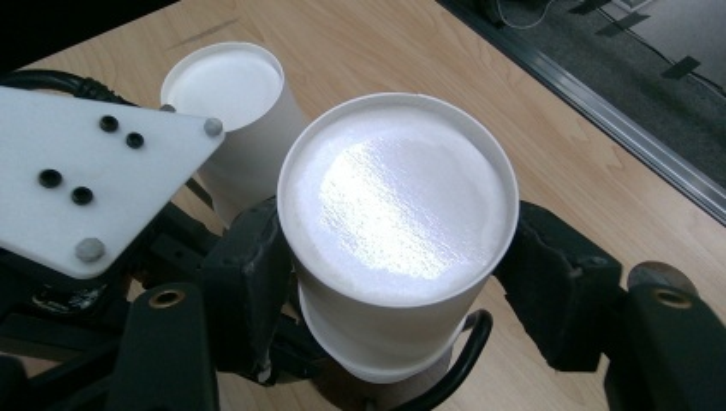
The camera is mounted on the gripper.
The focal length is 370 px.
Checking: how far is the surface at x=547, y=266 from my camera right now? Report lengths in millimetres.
75
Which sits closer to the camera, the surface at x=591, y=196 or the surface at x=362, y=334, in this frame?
surface at x=362, y=334
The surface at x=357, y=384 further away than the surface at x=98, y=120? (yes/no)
Yes.
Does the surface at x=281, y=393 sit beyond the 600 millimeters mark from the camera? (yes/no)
No.
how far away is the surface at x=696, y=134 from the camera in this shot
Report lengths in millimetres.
983
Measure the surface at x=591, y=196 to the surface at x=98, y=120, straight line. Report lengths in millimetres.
338
